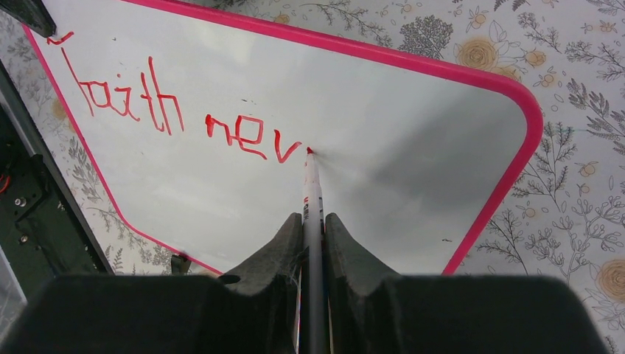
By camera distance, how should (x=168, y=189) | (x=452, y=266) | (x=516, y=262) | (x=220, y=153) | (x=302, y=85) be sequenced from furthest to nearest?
(x=516, y=262) > (x=168, y=189) > (x=220, y=153) > (x=452, y=266) > (x=302, y=85)

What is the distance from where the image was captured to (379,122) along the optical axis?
165 millimetres

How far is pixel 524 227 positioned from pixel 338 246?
0.986ft

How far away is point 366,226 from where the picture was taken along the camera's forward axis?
0.216 meters

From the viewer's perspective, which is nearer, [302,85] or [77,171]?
[302,85]

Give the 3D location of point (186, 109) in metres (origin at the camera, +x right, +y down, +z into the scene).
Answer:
(-0.090, -0.049, 0.220)

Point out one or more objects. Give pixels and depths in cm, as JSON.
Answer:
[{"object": "marker", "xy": [312, 184], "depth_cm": 16.2}]

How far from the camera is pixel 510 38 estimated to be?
1.122 feet

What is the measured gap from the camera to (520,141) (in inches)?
5.56

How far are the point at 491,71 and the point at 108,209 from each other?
513 millimetres

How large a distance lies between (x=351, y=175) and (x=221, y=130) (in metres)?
0.094

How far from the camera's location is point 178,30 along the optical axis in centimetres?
18.3

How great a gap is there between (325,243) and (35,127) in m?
0.585

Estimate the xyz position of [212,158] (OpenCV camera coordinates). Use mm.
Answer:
(-78, -16, 240)

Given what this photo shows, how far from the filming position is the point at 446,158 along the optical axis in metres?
0.160

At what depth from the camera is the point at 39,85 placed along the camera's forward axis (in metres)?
0.492

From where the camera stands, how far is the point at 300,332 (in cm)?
9.0

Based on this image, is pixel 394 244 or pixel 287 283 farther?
pixel 394 244
